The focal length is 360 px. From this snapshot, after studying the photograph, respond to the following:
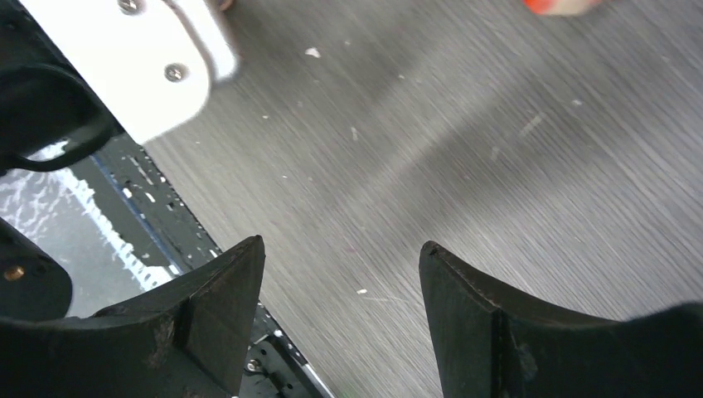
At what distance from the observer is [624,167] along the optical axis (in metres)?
0.20

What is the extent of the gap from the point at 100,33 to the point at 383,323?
0.844 ft

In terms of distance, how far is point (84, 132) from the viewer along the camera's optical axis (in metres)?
0.16

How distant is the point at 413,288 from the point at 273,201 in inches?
5.22

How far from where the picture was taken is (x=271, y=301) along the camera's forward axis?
1.085ft

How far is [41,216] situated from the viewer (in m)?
0.44

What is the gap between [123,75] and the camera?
104 millimetres

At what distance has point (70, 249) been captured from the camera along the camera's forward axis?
1.430 feet

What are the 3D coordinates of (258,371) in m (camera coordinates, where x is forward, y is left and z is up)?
(0.347, 0.087, -0.163)

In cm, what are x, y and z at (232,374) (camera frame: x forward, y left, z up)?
(11.0, 3.5, -5.3)

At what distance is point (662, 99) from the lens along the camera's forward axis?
7.29 inches

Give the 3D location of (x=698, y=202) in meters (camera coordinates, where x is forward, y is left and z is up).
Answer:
(0.190, -0.188, 0.000)

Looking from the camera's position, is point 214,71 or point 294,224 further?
point 294,224

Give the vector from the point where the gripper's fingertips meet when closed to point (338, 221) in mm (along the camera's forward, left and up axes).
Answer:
(132, 4, 4)

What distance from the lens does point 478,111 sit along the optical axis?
0.22m

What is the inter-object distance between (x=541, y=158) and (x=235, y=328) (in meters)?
0.19

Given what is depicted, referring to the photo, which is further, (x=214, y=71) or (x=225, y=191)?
(x=225, y=191)

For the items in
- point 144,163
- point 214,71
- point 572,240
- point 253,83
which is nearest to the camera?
point 214,71

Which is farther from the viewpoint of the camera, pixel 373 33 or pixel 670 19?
pixel 373 33

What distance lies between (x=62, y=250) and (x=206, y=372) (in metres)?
0.48

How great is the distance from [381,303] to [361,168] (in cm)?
10.9

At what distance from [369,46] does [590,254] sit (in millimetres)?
192

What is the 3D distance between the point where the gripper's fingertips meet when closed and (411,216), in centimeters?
11.8

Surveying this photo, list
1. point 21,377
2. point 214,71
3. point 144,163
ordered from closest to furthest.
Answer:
point 21,377 < point 214,71 < point 144,163

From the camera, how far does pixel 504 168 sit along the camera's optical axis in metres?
0.22

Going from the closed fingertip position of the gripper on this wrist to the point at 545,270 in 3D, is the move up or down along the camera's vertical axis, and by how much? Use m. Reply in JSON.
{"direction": "down", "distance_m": 0.025}

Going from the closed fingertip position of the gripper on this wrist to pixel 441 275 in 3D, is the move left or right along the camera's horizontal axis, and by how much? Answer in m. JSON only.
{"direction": "right", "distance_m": 0.033}
